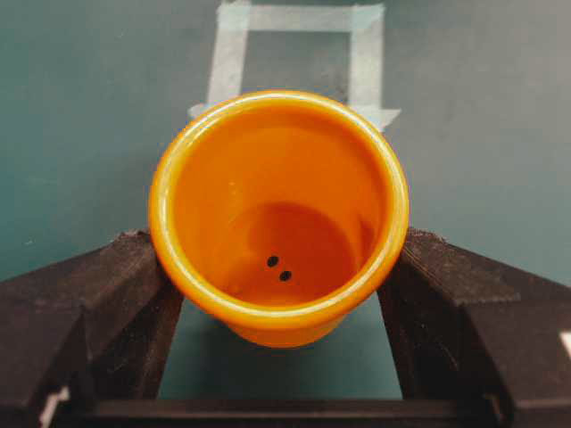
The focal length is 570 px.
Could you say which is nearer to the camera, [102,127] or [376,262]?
[376,262]

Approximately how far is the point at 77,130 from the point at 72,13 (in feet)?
0.186

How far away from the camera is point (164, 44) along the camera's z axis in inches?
8.56

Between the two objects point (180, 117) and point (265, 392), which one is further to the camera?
point (180, 117)

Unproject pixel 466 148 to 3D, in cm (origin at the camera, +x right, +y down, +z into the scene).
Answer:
(6.4, -2.1, 19.1)

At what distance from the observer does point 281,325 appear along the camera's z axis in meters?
0.108

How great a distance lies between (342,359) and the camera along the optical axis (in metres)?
0.168

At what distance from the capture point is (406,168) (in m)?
0.189

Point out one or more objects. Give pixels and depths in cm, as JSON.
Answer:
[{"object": "tape square", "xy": [293, 45], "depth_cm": 21.4}, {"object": "cup", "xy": [277, 214], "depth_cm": 16.4}]

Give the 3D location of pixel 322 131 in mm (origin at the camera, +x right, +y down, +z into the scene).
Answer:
(12, -19, 138)

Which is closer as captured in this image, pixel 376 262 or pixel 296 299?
pixel 376 262

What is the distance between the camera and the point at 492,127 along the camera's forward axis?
194mm

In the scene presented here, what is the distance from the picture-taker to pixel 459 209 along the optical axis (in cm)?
18.2

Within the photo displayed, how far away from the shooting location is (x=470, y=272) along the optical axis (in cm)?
9.8

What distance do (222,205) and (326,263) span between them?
34mm

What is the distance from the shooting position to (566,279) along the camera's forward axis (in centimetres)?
17.1

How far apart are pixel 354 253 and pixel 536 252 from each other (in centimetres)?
6.3

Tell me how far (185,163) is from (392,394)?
0.295ft
